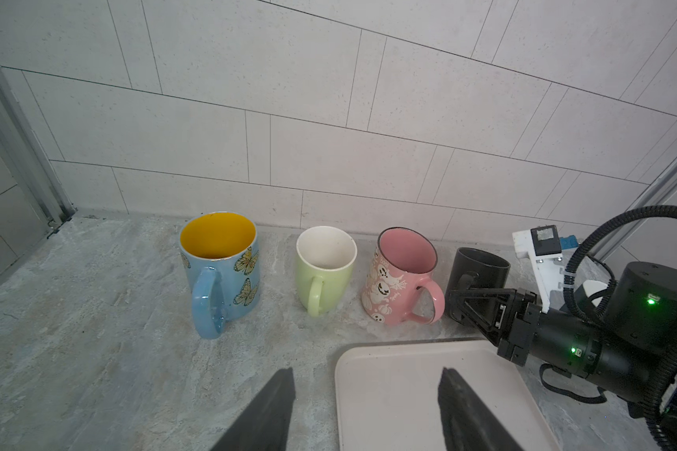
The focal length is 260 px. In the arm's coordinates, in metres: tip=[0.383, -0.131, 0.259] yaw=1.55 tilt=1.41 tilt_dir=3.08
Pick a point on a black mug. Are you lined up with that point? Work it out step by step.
Black mug: at (483, 270)
Spot straight below the gripper: below the picture
Error right in the picture ≈ 0.208 m
Error up in the picture ≈ 0.228 m
Picture right, in the arm's axes = (cos(yaw), sin(yaw)) = (cos(1.55), sin(1.55)) = (0.021, 1.000)
Picture up, in the arm's axes = (-sin(yaw), cos(yaw)) = (-1.000, 0.021)
Move = error right × picture right + error up × picture up = 0.208 × (0.021, 1.000) + 0.228 × (-1.000, 0.021) = (-0.224, 0.213) m
Goal = tip + move = (0.383, -0.131) + (-0.224, 0.213) = (0.159, 0.082) m
Length of the move = √((-0.224)² + 0.213²) = 0.309 m
Lined up (within 0.02 m)? 0.309 ≥ 0.02, so no
